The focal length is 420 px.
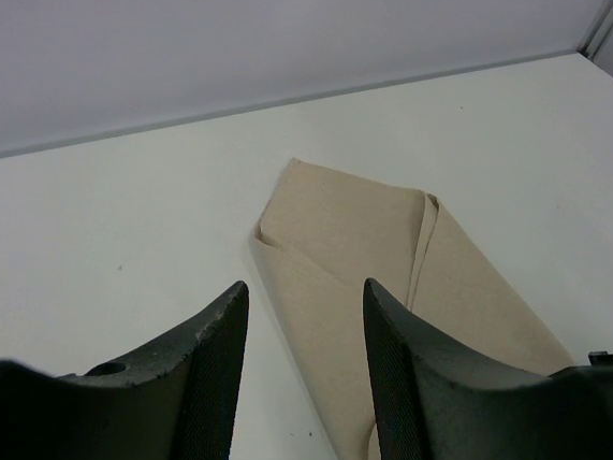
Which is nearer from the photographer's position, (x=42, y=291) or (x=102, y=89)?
(x=42, y=291)

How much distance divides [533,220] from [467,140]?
0.143 metres

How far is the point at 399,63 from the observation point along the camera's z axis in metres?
0.641

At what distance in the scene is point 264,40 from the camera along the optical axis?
53.8 centimetres

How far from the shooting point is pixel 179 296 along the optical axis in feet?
1.302

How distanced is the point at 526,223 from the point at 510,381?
466 millimetres

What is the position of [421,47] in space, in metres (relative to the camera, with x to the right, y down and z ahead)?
(0.173, -0.274, 0.632)

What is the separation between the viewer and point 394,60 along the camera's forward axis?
2.081 feet

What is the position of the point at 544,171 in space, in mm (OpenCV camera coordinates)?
(302, -74, 530)

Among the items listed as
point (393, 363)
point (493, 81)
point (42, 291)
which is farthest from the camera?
point (493, 81)

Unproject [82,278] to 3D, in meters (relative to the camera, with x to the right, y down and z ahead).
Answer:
(-0.217, 0.047, 0.403)

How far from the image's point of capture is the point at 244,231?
448 mm

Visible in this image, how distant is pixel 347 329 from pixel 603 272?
28.6 centimetres

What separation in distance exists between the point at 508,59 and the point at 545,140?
0.722 feet

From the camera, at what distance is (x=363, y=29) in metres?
0.577

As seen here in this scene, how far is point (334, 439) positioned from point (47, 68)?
490 millimetres

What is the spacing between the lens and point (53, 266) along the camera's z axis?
1.346 ft

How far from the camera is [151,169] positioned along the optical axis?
1.635ft

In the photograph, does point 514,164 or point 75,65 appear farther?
point 514,164

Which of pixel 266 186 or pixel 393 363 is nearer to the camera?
pixel 393 363

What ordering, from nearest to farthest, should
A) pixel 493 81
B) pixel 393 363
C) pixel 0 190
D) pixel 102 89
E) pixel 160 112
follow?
pixel 393 363
pixel 0 190
pixel 102 89
pixel 160 112
pixel 493 81

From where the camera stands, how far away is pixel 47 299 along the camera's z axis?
0.388 meters

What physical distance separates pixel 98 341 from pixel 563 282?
17.88 inches
